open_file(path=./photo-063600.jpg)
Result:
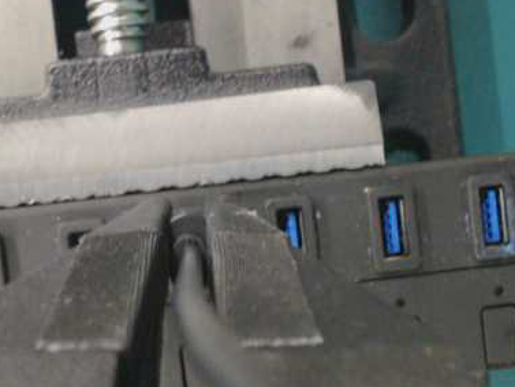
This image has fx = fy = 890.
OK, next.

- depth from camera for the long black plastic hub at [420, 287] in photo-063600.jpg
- Depth: 17.8 cm.
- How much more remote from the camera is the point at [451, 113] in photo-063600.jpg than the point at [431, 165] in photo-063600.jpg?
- The point at [451, 113] in photo-063600.jpg is farther by 2.9 cm.
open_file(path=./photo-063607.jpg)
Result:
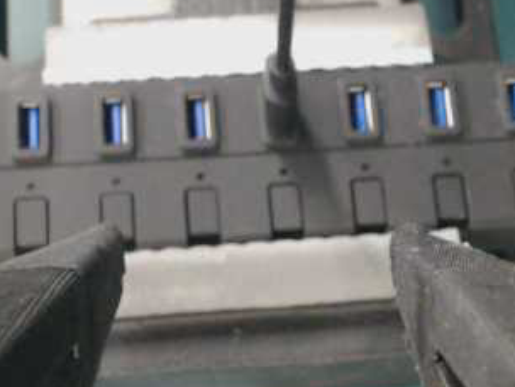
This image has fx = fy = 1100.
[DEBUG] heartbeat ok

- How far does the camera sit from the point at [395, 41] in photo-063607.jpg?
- It's 29.1 cm away.
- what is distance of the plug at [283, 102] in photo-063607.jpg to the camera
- The depth is 26.4 cm.
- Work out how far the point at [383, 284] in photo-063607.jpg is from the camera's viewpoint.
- About 26.6 cm.
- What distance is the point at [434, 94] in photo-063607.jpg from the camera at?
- It's 28.6 cm away.
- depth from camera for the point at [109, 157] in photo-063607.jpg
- Depth: 27.4 cm.
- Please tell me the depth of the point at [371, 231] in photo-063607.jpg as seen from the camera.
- The point at [371, 231] in photo-063607.jpg sits about 27.6 cm away.
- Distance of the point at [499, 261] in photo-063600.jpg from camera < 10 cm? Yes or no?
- no
